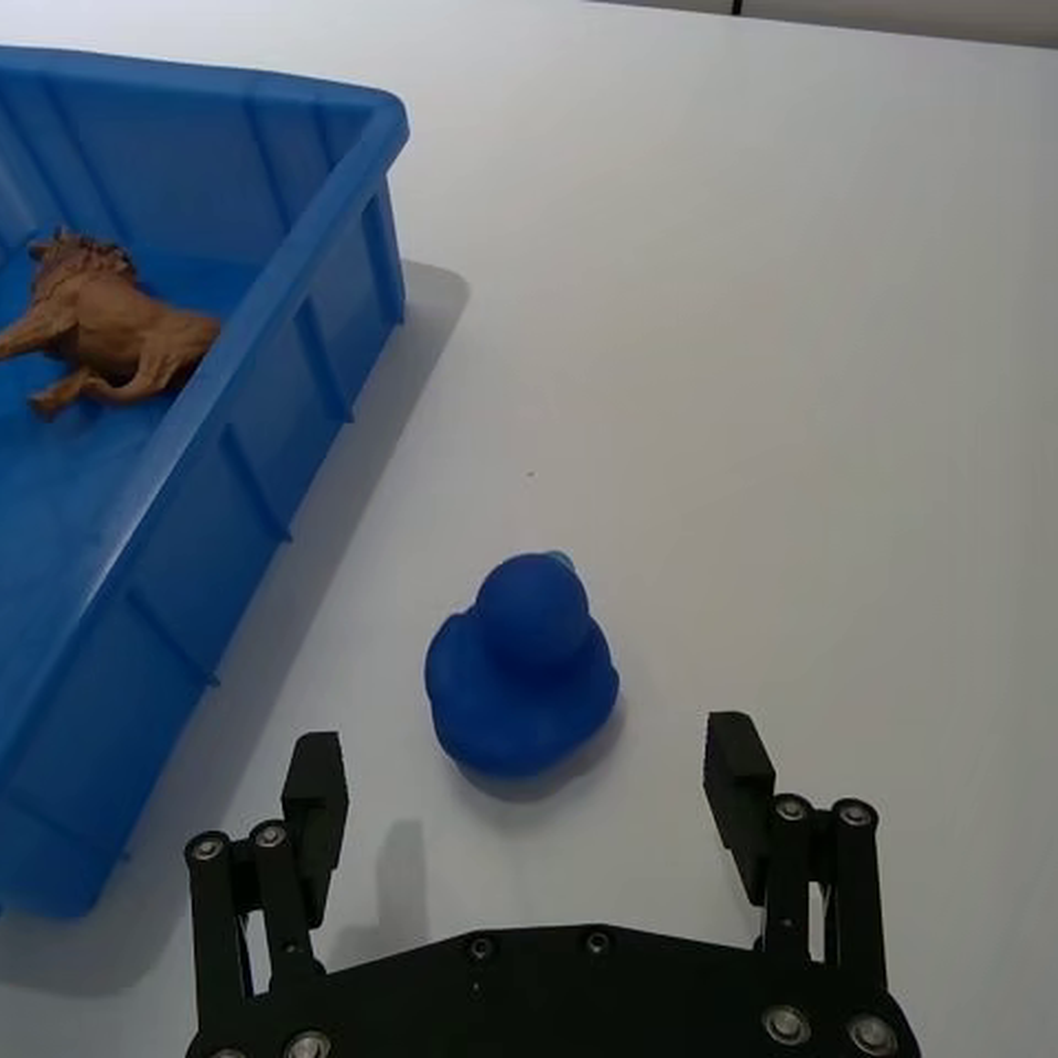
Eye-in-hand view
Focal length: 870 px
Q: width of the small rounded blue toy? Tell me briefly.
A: Looks like 4.3 cm.
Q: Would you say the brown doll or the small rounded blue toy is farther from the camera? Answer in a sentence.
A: The more distant is the brown doll.
